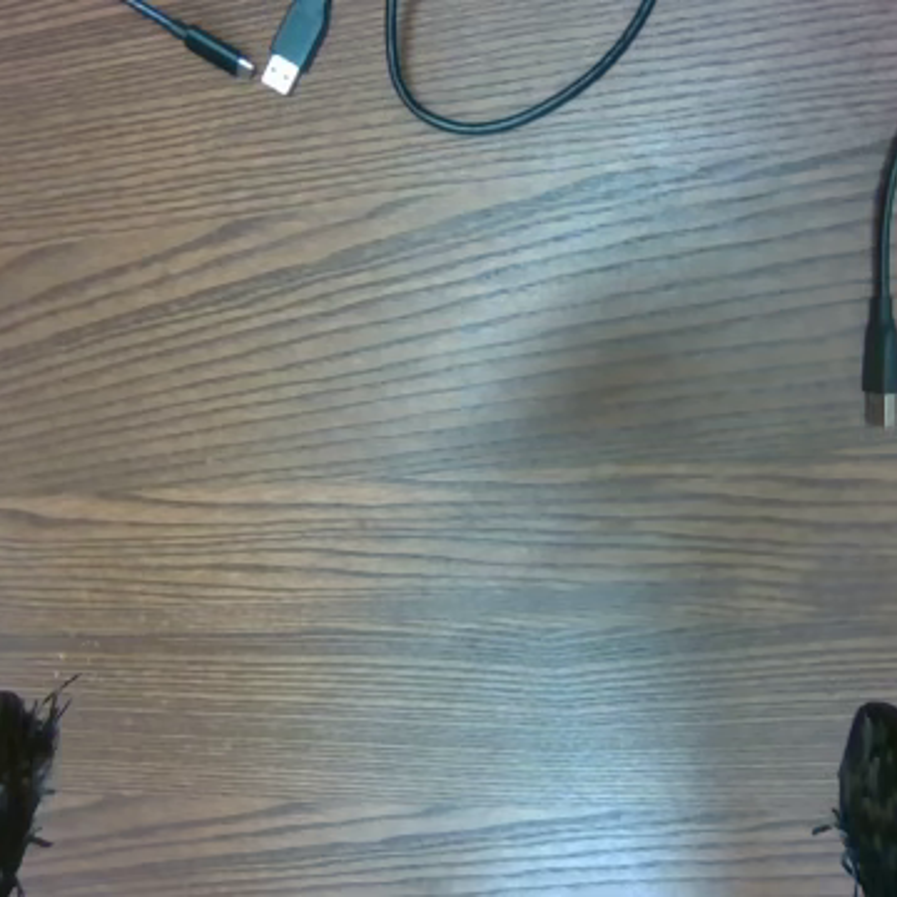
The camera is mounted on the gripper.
- sideways move needed to align with the USB plug located at column 297, row 38 (inches)? Roughly is fine.
- 3 inches left
- Along the direction of approach, how far does the USB plug located at column 297, row 38 lie ahead of the tips (inches)? Roughly is fine.
- Roughly 12 inches
- How far is the USB plug located at column 297, row 38 displaced vertically from the end effector's aim, in the end effector frame (inches)? Roughly is fine.
- 3 inches up
